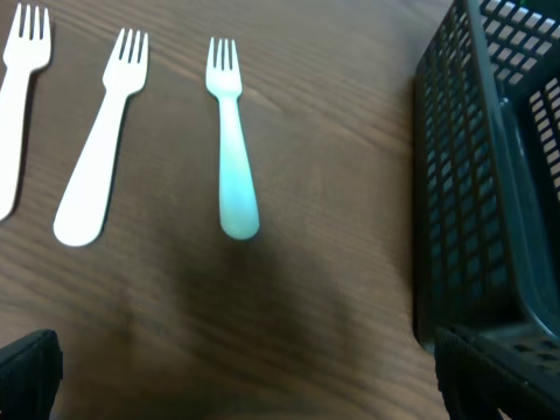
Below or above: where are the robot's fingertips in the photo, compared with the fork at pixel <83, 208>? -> below
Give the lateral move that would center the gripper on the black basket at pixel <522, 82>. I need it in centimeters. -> right by 23.7 cm
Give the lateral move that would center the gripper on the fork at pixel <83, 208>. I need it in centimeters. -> left by 9.0 cm
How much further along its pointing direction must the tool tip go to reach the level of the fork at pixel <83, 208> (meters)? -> 0.108 m
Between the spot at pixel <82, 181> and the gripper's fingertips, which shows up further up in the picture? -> the spot at pixel <82, 181>
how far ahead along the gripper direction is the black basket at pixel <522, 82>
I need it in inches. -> 11.0 in
